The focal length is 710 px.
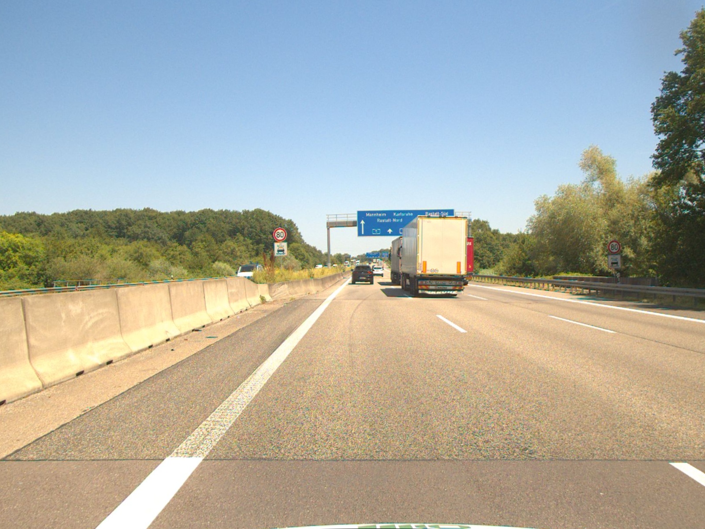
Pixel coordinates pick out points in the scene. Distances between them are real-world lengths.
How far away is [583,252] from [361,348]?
172 feet

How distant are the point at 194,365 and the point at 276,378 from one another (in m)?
1.96

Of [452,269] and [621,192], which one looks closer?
[452,269]

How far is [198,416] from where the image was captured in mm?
7448

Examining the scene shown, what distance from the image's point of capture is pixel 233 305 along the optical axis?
77.4 feet

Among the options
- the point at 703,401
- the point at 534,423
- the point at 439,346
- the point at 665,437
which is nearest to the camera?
the point at 665,437

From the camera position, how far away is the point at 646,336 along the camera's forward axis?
1607cm

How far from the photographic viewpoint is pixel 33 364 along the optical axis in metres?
9.26

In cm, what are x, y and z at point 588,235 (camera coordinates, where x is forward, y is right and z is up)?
(6057, 2034, 238)

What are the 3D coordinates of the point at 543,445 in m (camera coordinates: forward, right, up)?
(6.17, 1.67, -1.50)

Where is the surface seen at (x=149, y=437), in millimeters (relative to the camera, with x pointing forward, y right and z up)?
(6554, -1849, -1499)

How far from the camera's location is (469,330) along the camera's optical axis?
1755 cm

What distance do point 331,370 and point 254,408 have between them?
2.92 metres

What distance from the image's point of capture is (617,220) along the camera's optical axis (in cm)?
6216

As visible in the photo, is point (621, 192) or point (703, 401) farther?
point (621, 192)

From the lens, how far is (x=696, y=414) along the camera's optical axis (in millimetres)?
7486

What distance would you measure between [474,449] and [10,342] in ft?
19.2

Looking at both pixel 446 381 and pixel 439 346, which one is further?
pixel 439 346

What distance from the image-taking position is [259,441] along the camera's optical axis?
6.30 metres

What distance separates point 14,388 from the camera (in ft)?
27.9

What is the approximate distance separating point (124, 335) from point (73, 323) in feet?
7.19

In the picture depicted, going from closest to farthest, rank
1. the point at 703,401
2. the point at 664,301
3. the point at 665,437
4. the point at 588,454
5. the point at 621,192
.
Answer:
the point at 588,454 → the point at 665,437 → the point at 703,401 → the point at 664,301 → the point at 621,192

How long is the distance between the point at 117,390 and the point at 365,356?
15.3 ft
